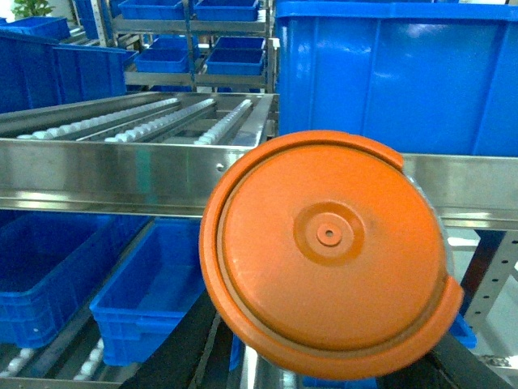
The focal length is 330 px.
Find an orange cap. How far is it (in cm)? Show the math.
Pixel: (322, 251)
Endpoints: (211, 298), (435, 219)
Size in the image = √((435 − 211)² + (298 − 219)²) = 238 px
Actual size ≈ 4.8 cm
Depth = focal length × actual size ÷ size in the image = 330 × 4.8 ÷ 238 = 6.7 cm
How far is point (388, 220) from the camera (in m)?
0.065
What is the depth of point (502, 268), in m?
0.658
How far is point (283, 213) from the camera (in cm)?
6.5
